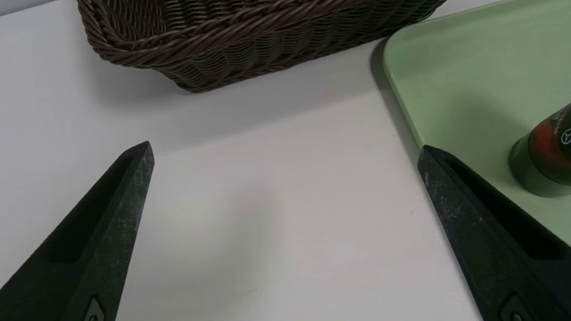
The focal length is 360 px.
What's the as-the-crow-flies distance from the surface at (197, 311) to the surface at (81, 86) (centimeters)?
About 23.5 cm.

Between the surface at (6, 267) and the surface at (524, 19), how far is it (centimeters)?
About 47.2 cm.

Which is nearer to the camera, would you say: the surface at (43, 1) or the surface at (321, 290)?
The surface at (321, 290).

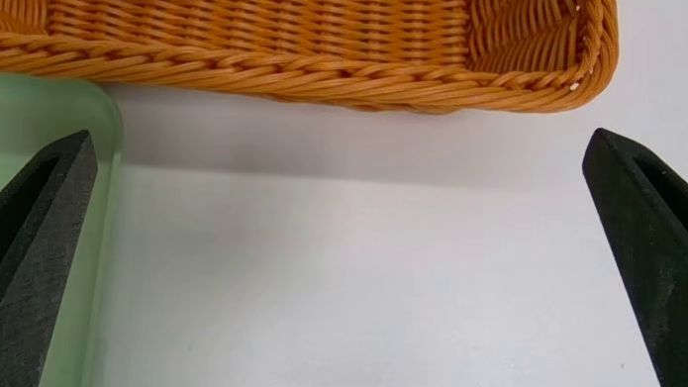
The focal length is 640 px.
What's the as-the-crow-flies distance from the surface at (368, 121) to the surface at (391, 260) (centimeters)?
About 7.6 cm.

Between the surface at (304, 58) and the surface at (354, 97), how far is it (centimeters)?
About 2.5 cm.

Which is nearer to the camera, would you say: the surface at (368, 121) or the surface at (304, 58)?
The surface at (304, 58).

